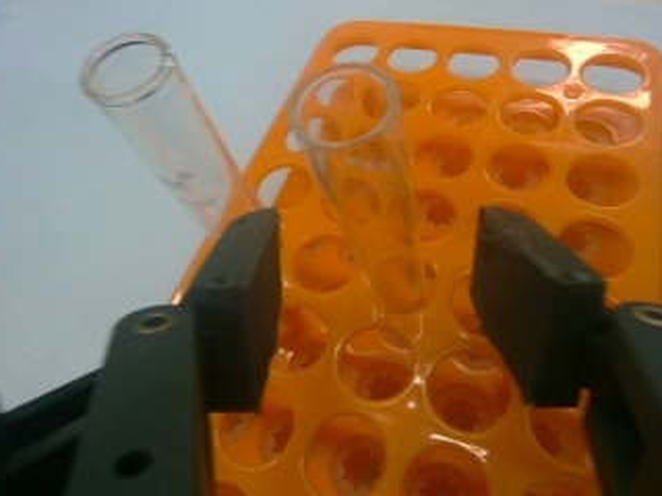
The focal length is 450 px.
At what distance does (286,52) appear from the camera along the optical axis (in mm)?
264

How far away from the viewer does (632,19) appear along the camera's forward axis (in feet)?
0.75

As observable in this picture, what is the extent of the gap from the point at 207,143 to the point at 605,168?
0.11 m

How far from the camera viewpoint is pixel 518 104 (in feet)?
0.49

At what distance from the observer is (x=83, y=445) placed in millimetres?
50

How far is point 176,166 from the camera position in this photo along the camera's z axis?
0.09 meters

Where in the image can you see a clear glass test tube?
[369, 176]

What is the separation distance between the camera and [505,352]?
8.4 cm

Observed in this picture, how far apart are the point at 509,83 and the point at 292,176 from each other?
0.270 ft

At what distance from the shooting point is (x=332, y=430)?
0.11 meters

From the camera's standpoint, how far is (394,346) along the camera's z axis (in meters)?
0.11

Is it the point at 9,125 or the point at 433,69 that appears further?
the point at 9,125

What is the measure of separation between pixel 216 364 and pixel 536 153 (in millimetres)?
113

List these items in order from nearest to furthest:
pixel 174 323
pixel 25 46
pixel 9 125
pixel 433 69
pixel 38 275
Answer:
pixel 174 323 < pixel 433 69 < pixel 38 275 < pixel 9 125 < pixel 25 46

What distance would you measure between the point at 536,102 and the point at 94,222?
20.0cm

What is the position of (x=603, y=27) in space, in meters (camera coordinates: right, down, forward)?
(0.143, -0.116, 0.230)

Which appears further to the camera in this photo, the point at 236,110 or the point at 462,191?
the point at 236,110

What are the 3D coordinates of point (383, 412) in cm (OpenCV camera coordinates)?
(1.3, 3.9, 10.5)
